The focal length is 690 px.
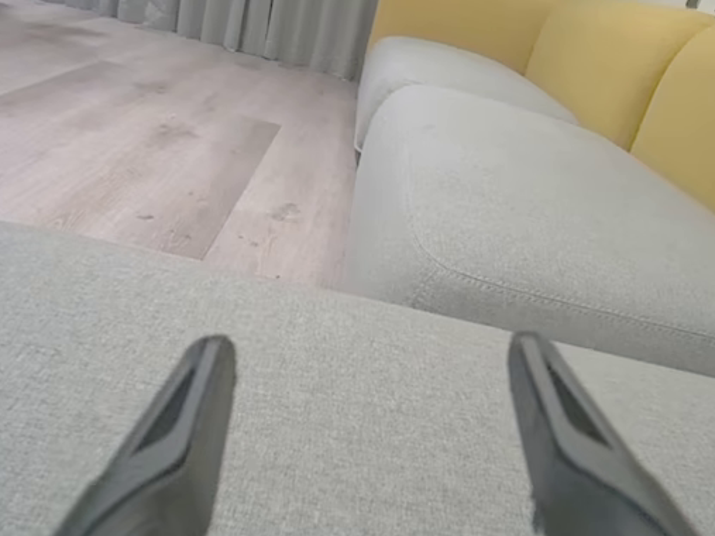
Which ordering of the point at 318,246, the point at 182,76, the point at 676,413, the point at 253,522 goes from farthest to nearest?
the point at 182,76 > the point at 318,246 > the point at 676,413 > the point at 253,522

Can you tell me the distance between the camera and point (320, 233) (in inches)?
60.91

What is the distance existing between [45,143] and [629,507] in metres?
1.76

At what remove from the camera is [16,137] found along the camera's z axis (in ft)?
5.29

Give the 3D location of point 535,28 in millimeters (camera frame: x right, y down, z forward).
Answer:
(692, -930, 2711)

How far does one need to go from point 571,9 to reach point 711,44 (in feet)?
3.50

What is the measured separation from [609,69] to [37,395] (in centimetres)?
186.8

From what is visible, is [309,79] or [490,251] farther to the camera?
[309,79]

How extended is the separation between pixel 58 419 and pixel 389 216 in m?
0.57

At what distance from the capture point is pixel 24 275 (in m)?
0.36

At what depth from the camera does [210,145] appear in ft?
6.38

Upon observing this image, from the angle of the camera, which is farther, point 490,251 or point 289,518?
point 490,251

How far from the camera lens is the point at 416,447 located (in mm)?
291

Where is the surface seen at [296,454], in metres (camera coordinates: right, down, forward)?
(-0.024, 0.074, 0.269)

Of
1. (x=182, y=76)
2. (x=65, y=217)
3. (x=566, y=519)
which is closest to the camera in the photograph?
(x=566, y=519)

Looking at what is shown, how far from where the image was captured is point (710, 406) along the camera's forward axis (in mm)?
400

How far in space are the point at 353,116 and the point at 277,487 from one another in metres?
2.66

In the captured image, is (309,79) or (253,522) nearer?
(253,522)

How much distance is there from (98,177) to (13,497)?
1400 millimetres

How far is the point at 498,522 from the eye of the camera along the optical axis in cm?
25.8

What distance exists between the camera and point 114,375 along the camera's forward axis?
0.29 metres

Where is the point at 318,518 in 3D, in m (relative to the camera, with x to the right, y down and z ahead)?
(-0.014, 0.089, 0.241)

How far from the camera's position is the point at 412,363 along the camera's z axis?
0.36 m
